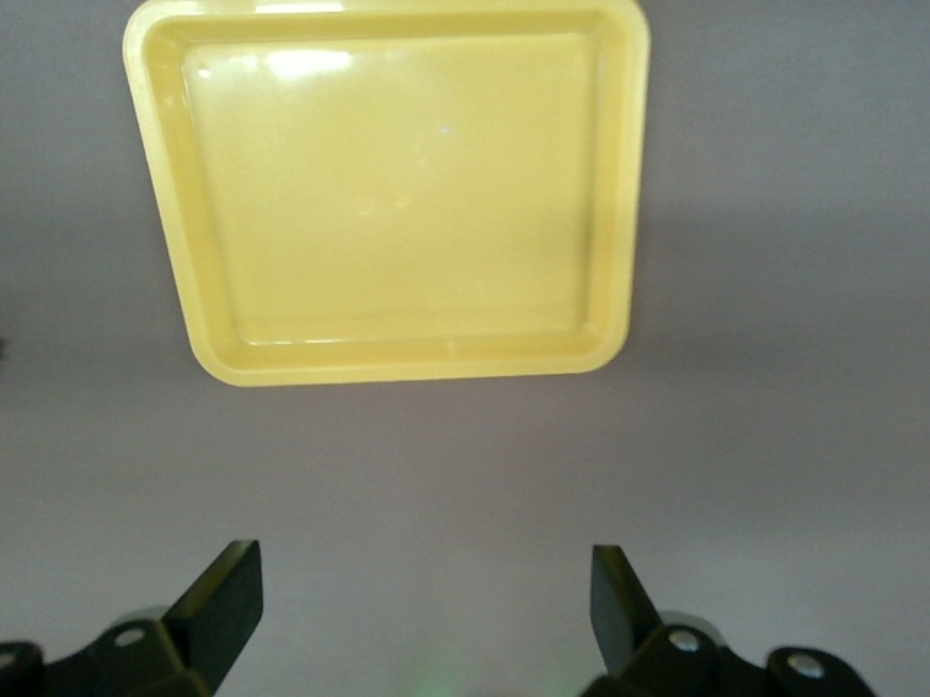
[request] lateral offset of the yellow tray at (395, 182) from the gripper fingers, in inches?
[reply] 1.6 in to the left
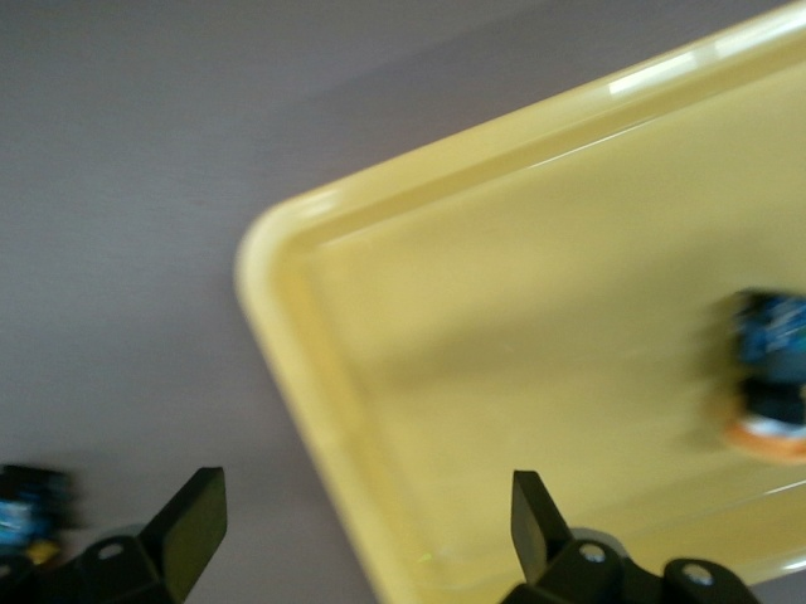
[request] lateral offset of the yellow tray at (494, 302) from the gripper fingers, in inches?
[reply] 2.2 in to the right
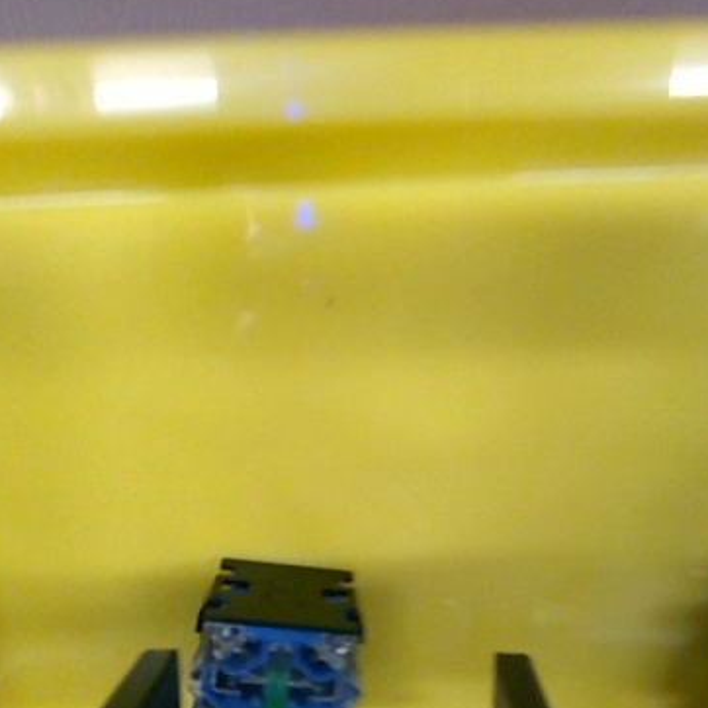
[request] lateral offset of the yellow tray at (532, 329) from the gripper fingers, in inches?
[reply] 1.7 in to the right
